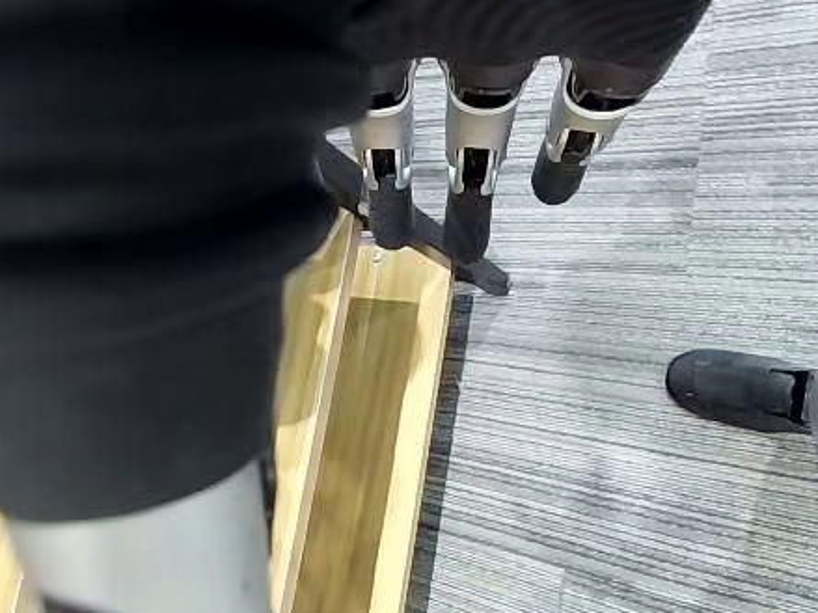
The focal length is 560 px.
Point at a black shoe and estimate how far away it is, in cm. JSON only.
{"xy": [742, 388], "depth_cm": 48.0}
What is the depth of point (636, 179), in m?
0.584
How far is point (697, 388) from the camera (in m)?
0.502
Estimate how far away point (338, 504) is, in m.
0.543
